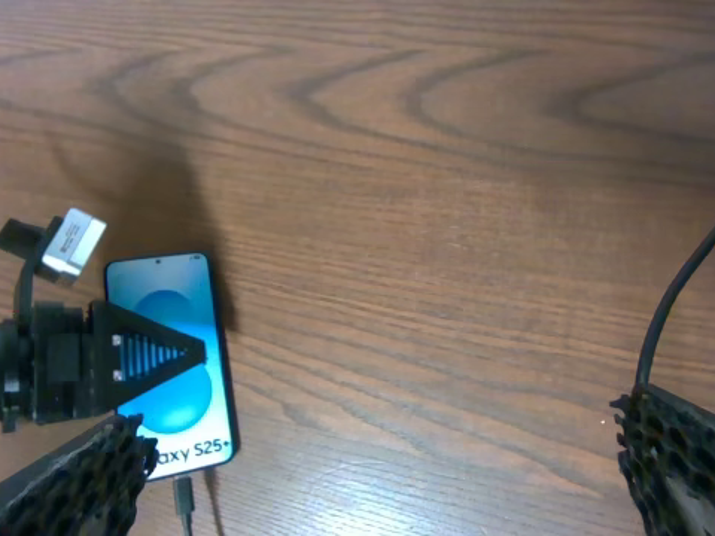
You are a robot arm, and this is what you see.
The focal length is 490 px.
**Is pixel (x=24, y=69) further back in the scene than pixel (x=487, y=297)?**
Yes

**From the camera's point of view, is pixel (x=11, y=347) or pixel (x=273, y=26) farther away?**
pixel (x=273, y=26)

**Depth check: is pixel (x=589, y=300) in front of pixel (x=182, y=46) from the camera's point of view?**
Yes

